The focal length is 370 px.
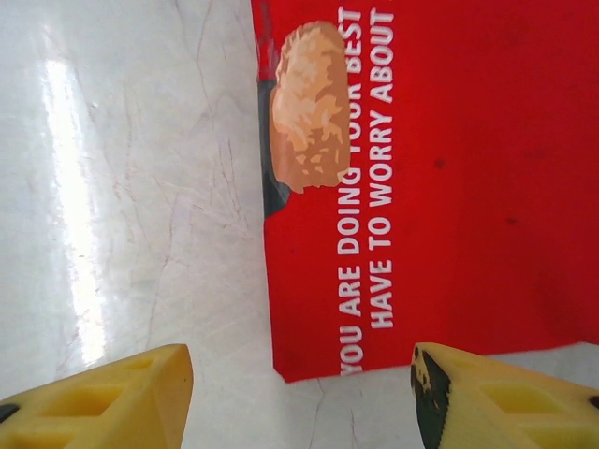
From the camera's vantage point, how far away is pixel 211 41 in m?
0.155

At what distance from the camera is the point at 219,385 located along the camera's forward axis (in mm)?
163

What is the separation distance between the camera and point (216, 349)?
16.2cm

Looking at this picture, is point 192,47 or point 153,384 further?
point 192,47

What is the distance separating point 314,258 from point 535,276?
10.0 centimetres

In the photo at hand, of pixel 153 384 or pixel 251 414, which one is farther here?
pixel 251 414

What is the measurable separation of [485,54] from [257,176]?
0.356 feet

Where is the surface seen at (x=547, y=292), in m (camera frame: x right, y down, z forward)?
(0.113, 0.030, 0.163)

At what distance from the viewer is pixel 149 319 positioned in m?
0.158

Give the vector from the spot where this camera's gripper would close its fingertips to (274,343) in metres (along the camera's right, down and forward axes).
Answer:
(-0.010, 0.013, 0.058)

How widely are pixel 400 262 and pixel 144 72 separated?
13.3 centimetres

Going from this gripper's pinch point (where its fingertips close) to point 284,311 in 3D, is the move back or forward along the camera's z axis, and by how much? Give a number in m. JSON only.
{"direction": "forward", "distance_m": 0.056}

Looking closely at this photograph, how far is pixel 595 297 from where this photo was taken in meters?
0.164

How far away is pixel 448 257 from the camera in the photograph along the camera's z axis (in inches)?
6.10

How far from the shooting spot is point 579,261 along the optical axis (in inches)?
6.38

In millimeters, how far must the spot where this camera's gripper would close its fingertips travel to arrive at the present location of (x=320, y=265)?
58

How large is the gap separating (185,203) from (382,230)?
0.274 ft

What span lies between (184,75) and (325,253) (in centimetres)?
9.5

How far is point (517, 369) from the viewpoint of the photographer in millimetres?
74

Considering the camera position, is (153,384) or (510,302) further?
(510,302)

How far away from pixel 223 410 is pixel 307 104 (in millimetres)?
136

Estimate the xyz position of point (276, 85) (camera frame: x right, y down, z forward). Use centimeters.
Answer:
(-0.7, -5.3, 13.9)

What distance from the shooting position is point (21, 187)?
15.1 cm

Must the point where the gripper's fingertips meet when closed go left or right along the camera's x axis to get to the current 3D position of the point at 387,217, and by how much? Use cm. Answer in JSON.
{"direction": "right", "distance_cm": 3.6}

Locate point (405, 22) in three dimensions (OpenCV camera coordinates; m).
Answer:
(0.044, -0.081, 0.146)
